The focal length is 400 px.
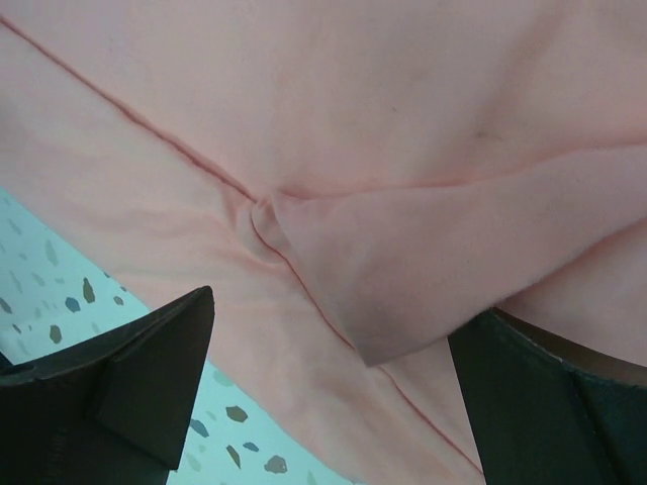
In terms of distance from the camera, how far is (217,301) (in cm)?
21.0

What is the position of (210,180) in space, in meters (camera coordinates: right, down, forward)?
(-0.056, -0.032, 0.183)

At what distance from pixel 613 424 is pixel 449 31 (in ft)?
0.38

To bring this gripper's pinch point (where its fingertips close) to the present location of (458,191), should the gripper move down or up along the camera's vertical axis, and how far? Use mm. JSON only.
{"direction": "up", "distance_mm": 38}

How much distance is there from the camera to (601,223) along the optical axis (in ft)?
0.39

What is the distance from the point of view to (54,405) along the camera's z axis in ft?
0.21

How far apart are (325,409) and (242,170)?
4.97 inches

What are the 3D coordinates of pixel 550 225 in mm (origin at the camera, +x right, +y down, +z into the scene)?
(70, -7, 126)

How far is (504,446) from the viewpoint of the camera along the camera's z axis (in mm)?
98

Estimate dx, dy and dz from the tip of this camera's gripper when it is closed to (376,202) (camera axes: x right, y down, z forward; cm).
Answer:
(1.8, -3.5, 0.1)

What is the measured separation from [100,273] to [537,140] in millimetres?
246

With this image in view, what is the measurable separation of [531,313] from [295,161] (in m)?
0.11

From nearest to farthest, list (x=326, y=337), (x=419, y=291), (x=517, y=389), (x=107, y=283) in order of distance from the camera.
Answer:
(x=517, y=389)
(x=419, y=291)
(x=326, y=337)
(x=107, y=283)

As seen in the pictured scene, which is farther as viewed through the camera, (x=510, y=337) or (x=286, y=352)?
(x=286, y=352)

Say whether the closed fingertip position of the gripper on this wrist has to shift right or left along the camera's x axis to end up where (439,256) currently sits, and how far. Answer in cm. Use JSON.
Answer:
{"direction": "right", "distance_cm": 4.0}

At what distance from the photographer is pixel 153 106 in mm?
183

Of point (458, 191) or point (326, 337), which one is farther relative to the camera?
point (326, 337)

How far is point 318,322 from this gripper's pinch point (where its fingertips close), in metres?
0.04

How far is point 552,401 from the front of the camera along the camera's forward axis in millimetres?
77

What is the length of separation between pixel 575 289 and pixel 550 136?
5.3cm

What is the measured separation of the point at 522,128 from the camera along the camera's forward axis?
0.12 m

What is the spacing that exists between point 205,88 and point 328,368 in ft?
0.46

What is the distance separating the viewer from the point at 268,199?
0.17 m

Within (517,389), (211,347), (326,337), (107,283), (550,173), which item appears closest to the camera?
(517,389)

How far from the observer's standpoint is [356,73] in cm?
14.0

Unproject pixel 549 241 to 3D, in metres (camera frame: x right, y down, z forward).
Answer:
(0.070, -0.002, 0.127)

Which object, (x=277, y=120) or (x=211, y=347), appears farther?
(x=211, y=347)
